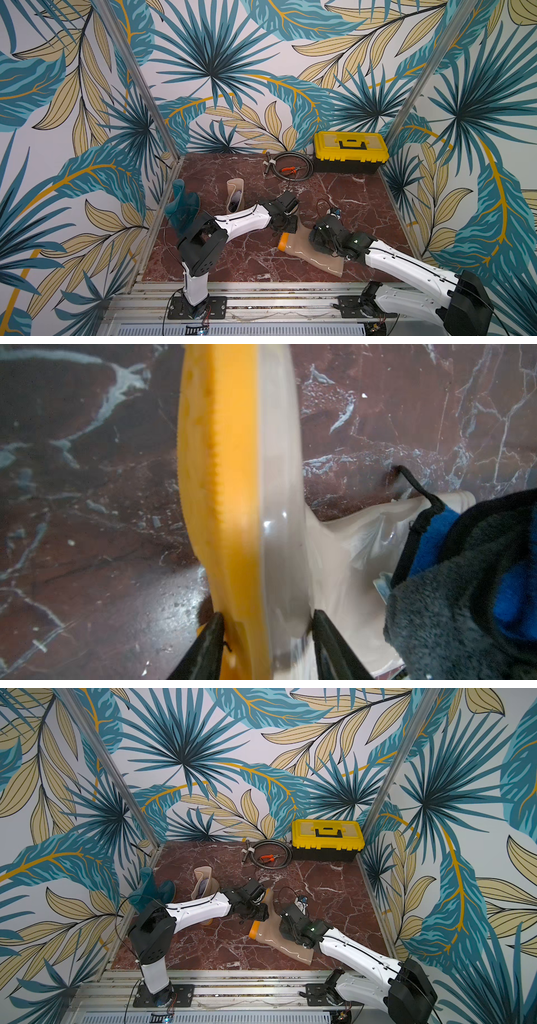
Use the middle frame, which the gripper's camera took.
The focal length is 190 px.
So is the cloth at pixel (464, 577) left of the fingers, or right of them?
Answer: right
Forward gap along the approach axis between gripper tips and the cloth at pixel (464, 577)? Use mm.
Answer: 9 millimeters
